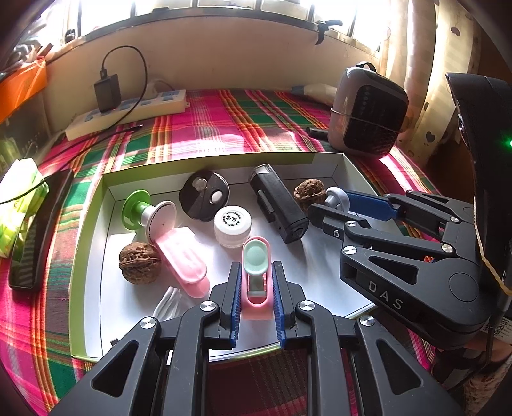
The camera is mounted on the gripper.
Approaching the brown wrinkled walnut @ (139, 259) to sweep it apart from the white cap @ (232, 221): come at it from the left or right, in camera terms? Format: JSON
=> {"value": "right"}
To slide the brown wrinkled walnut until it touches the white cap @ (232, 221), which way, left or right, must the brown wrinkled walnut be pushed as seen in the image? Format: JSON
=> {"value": "right"}
